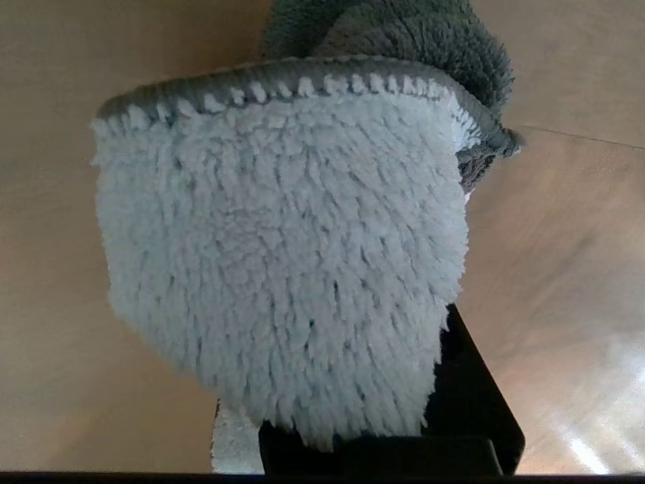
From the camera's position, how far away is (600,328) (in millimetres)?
402

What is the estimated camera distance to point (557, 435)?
52.3cm

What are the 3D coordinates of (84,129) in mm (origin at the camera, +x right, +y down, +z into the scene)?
(-90, -43, 167)

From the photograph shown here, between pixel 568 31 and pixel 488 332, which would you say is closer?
pixel 568 31

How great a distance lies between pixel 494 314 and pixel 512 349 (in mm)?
63

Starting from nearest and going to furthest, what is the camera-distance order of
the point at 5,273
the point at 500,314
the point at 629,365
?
the point at 5,273 → the point at 500,314 → the point at 629,365

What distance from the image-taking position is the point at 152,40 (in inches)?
6.20

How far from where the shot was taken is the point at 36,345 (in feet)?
0.693

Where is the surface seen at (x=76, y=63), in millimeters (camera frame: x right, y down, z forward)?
(-86, -62, 154)

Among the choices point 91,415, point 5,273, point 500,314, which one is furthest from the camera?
point 500,314

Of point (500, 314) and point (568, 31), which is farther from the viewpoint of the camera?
point (500, 314)

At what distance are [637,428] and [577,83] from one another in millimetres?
593

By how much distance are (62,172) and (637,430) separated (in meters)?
0.770

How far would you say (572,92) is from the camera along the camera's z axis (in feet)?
0.794

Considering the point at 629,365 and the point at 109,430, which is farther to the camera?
the point at 629,365

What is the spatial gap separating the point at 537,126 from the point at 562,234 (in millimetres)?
96

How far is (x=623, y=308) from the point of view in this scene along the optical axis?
0.396 m

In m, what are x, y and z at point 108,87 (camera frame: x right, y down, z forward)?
(-0.078, -0.057, 0.162)

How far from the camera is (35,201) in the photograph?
0.576ft

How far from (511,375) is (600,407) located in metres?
0.223

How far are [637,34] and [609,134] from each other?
0.058 m

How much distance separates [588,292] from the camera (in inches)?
14.17

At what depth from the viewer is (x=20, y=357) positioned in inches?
8.34
